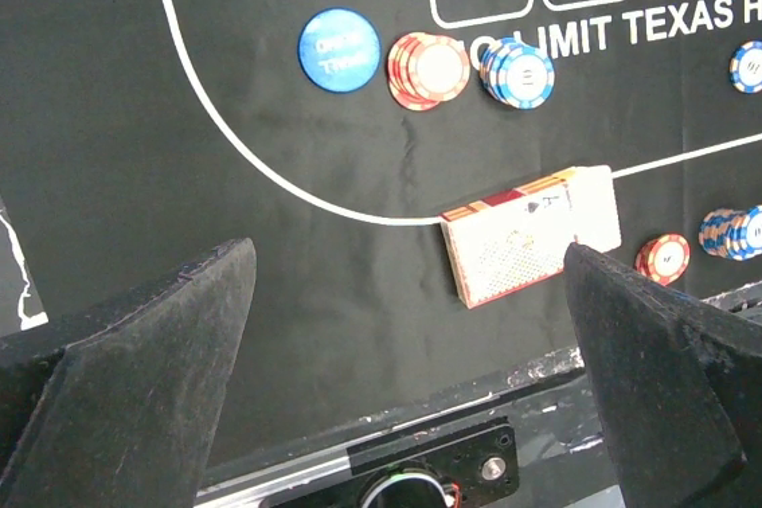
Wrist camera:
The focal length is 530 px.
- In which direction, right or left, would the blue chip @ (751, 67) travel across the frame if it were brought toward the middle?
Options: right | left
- left
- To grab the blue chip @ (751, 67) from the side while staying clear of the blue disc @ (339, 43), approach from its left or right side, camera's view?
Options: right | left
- right
